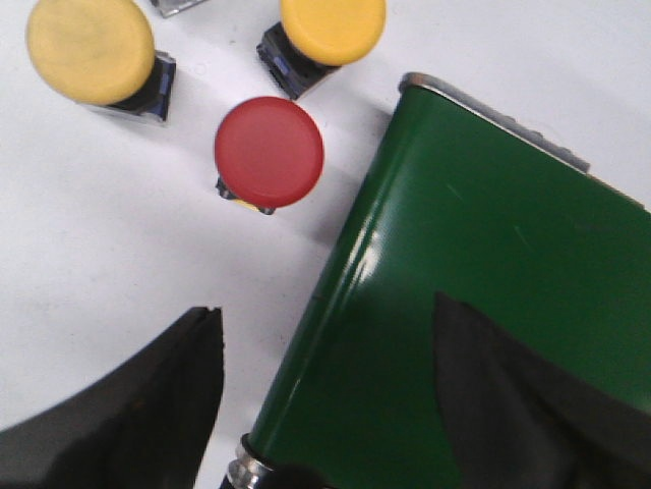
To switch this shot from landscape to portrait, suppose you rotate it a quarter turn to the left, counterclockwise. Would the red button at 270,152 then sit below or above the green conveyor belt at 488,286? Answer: Below
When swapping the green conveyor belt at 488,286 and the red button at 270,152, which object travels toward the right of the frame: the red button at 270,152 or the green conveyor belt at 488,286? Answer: The red button
